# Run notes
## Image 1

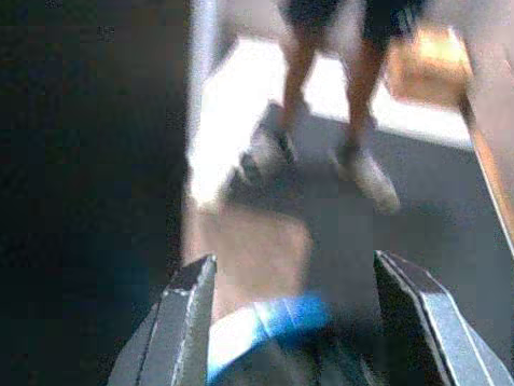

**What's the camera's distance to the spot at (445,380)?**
I'd estimate 6.8 cm.

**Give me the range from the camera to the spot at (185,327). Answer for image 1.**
That's 7.7 cm.

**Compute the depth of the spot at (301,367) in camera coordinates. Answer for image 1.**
Its depth is about 40.5 cm.

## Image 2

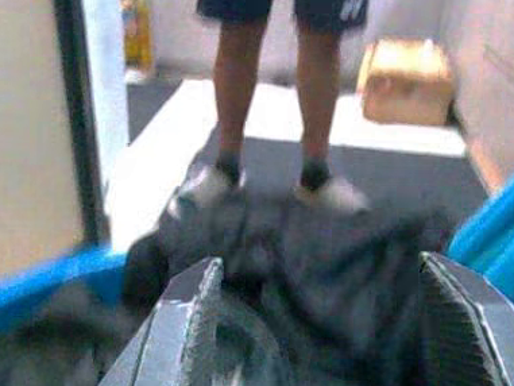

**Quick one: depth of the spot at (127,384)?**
7.5 cm.

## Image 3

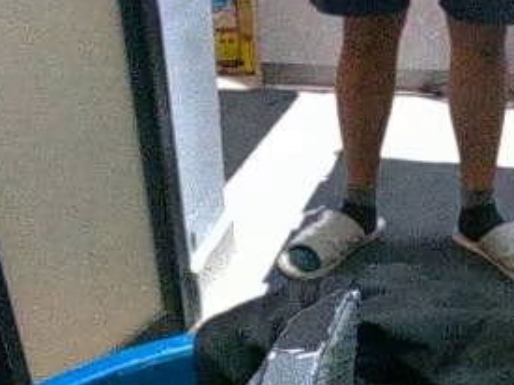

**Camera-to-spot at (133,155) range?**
It's 112.5 cm away.

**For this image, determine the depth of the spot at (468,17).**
122.7 cm, roughly.

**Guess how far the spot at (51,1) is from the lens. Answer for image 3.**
About 95.0 cm.

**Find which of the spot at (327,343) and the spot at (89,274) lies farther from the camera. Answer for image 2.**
I think the spot at (89,274).

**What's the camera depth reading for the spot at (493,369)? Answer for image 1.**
I'd say 6.9 cm.

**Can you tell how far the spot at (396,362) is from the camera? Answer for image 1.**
Close to 9.0 cm.

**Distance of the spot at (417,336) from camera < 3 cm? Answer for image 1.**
No

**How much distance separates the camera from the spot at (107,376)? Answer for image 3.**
Looks like 34.1 cm.

